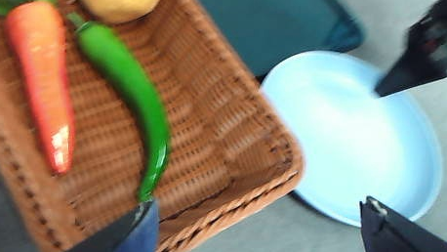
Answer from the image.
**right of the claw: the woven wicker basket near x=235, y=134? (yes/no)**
No.

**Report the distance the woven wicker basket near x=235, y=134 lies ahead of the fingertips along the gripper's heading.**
The woven wicker basket near x=235, y=134: 9.3 in.

